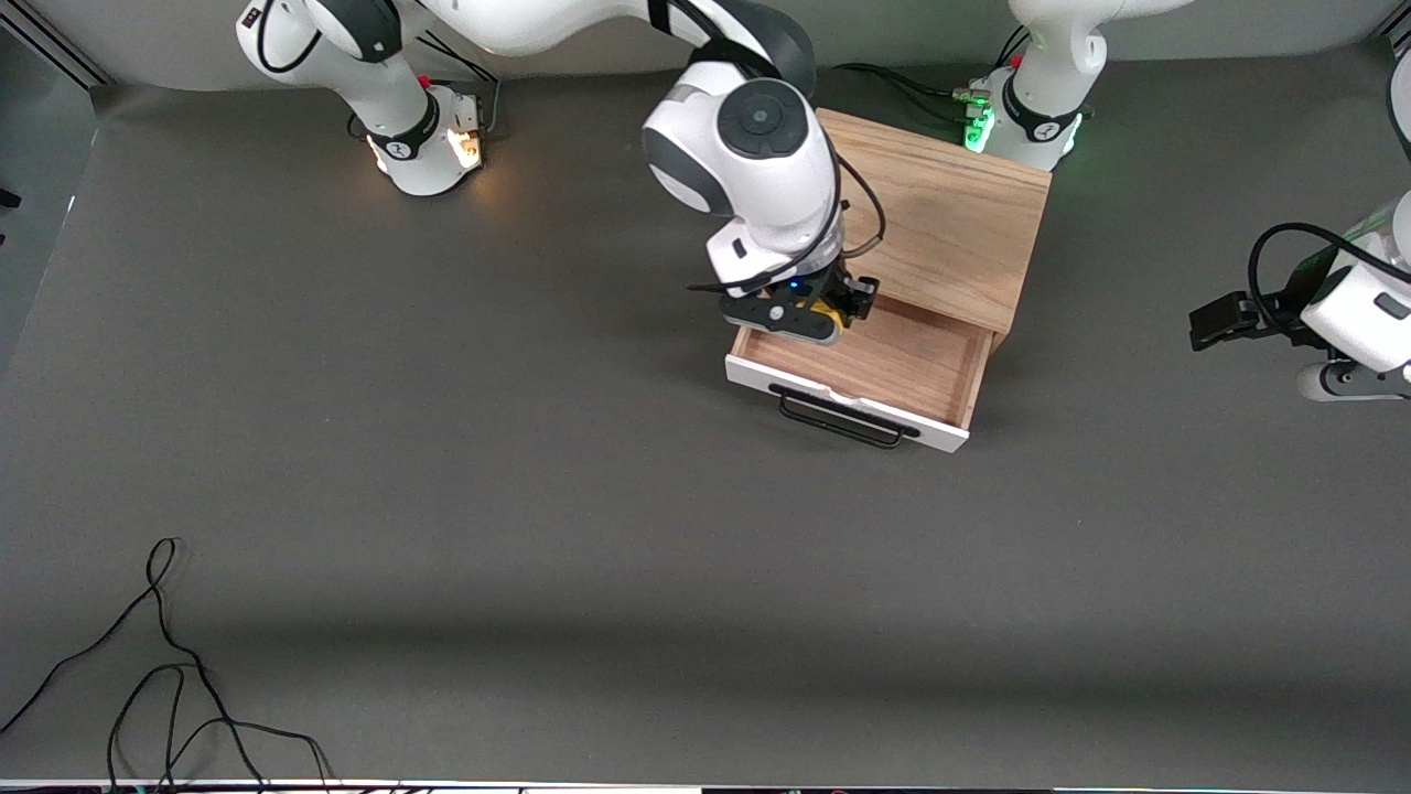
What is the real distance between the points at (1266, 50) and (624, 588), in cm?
146.0
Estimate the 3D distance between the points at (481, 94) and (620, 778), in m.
1.167
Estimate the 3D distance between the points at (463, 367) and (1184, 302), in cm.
114.4
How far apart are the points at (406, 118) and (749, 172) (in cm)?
81.4
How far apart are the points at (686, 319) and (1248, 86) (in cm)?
108.6
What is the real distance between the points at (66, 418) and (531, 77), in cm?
96.2
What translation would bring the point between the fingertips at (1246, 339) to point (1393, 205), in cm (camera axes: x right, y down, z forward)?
-5.3, -7.3, -20.2
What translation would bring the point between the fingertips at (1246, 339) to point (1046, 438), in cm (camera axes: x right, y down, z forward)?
-0.7, 11.6, 38.6
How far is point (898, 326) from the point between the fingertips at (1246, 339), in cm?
40.4
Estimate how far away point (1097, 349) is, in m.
1.112
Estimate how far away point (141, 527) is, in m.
1.085
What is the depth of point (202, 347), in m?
1.186
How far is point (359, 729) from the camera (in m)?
0.968
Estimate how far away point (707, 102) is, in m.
0.562
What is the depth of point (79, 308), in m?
1.223
